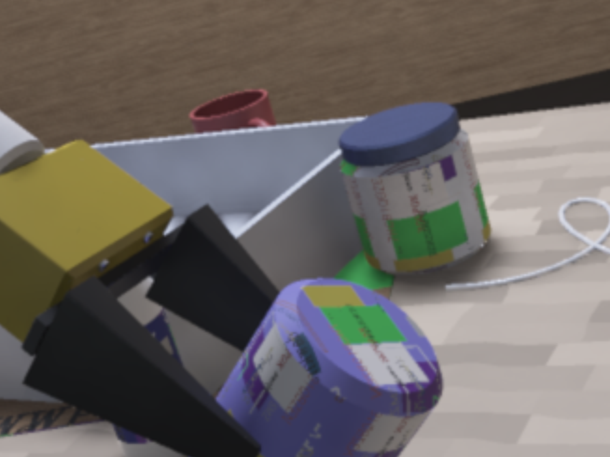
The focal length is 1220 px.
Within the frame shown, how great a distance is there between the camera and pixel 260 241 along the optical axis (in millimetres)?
791

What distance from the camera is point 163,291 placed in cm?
53.4

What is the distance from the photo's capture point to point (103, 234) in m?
0.483

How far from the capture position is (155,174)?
107.4cm

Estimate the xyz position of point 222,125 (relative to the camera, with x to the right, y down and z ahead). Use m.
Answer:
(-0.070, -0.087, 1.028)

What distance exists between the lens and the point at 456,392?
670 millimetres

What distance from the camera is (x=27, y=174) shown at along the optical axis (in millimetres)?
490

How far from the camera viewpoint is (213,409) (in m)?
0.445

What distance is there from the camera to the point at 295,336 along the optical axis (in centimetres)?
43.8

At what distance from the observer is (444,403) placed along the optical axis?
663mm

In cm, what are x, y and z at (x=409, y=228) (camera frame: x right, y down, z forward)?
(6.8, 0.0, 80.7)

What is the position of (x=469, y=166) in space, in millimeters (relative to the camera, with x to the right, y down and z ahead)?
(109, -41, 815)
